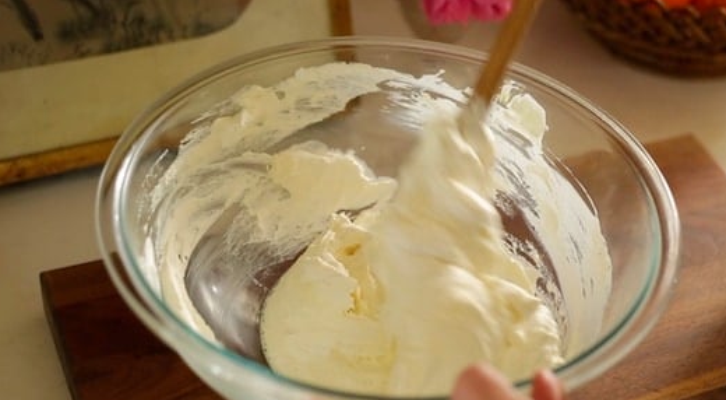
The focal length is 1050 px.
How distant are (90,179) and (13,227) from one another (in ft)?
0.29

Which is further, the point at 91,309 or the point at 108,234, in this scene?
the point at 91,309

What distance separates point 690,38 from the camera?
1080mm

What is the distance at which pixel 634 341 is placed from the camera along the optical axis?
0.65m

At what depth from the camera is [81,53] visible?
3.17 feet

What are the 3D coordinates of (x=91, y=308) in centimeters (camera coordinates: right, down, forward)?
(-22, 9, 86)

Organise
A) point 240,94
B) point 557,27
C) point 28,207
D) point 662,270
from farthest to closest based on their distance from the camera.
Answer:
point 557,27, point 28,207, point 240,94, point 662,270

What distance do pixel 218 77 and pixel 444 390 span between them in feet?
1.01

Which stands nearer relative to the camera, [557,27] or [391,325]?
[391,325]

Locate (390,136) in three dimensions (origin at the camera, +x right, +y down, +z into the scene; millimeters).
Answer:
(24, -55, 912)

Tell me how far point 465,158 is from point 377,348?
0.16 m

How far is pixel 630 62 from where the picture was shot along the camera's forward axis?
1.19 m

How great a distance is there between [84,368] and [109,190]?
0.16 metres

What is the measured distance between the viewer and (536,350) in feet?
2.43

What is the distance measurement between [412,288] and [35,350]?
334mm

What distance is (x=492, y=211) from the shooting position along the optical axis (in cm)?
74

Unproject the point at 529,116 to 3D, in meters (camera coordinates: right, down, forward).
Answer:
(0.14, -0.07, 0.86)

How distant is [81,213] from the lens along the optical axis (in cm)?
99

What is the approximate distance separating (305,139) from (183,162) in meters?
0.11

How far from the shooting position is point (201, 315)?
78 cm

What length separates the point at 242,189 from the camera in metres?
0.87

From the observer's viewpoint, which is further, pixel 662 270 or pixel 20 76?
pixel 20 76

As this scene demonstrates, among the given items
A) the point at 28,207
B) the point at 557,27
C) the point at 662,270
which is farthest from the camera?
the point at 557,27
